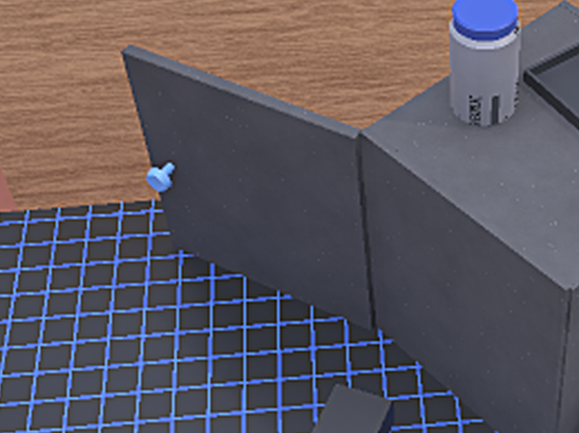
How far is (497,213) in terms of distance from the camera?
1.094m

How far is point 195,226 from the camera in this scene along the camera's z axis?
1.453m

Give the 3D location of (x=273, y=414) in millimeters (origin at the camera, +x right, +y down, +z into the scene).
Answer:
(-16, 211, 1345)

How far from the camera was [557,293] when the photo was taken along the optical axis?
104.2cm

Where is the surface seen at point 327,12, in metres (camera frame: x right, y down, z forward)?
(0.053, -0.283, 1.733)

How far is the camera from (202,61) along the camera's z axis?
5.899 feet

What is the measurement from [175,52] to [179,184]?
42.7 centimetres

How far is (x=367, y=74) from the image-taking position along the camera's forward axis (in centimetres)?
181.9

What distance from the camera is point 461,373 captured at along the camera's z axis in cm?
129.0

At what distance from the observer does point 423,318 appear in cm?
129.1

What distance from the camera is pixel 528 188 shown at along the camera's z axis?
1109 mm
